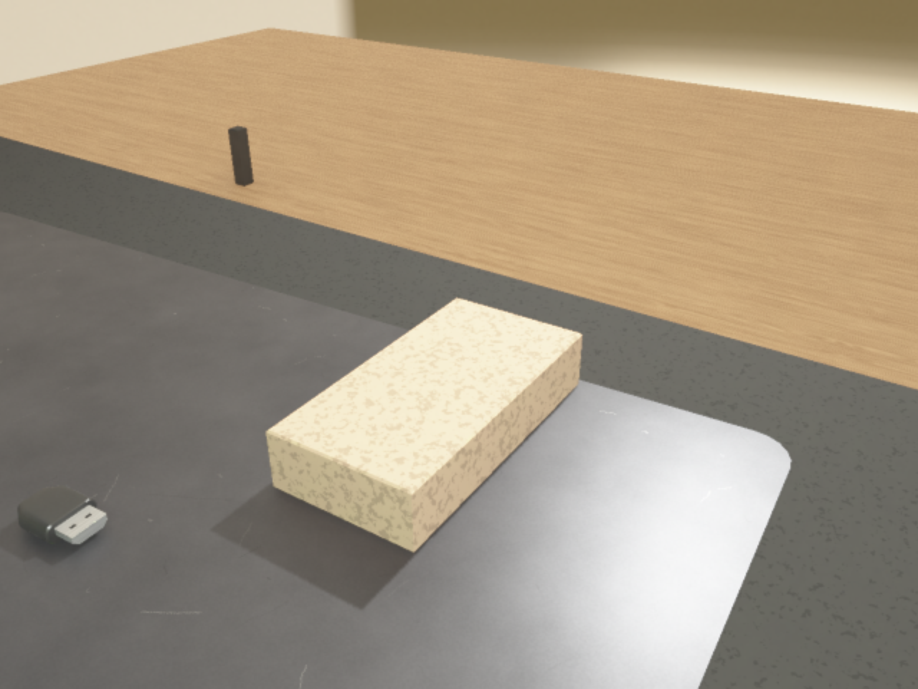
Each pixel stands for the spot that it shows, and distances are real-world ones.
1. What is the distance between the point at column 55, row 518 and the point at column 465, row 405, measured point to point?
14.4 centimeters
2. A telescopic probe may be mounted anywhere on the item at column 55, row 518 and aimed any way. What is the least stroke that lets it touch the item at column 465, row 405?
5.6 centimeters
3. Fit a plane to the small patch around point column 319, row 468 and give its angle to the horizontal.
90°
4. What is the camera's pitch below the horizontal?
30°
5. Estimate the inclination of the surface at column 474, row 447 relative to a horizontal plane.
89°
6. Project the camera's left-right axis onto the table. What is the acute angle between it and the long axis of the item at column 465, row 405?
57°
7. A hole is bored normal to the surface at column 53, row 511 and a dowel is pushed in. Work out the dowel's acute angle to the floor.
89°
